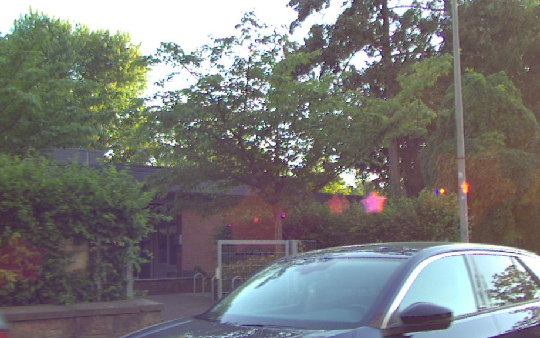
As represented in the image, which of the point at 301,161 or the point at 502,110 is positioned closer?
the point at 301,161

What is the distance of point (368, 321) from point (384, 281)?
0.42 m

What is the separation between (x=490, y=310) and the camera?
3.85 meters

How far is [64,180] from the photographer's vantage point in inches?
300

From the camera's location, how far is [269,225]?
1661 cm

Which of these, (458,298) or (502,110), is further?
(502,110)

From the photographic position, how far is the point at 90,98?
12569 mm

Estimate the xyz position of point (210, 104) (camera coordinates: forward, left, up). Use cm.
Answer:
(1233, 128, 129)

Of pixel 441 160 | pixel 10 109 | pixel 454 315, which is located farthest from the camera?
pixel 441 160

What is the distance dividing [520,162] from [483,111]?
2.34 m

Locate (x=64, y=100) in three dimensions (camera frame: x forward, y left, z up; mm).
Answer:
(11911, 4356, 1433)

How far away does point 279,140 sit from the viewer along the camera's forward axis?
14.1m

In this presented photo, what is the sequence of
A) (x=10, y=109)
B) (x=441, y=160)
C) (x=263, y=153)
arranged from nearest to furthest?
1. (x=10, y=109)
2. (x=263, y=153)
3. (x=441, y=160)

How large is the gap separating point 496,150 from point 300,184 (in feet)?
22.1

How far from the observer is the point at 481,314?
3.88 m

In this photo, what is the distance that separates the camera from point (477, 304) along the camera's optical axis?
3.86m

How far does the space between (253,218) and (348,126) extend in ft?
15.3

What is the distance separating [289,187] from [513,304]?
10794 mm

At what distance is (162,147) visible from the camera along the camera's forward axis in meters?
16.3

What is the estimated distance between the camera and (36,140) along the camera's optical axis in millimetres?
11337

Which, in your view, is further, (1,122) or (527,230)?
(527,230)

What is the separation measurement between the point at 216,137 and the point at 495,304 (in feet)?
33.0

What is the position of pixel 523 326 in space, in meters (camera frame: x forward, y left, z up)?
(4.03, -1.62, -0.99)
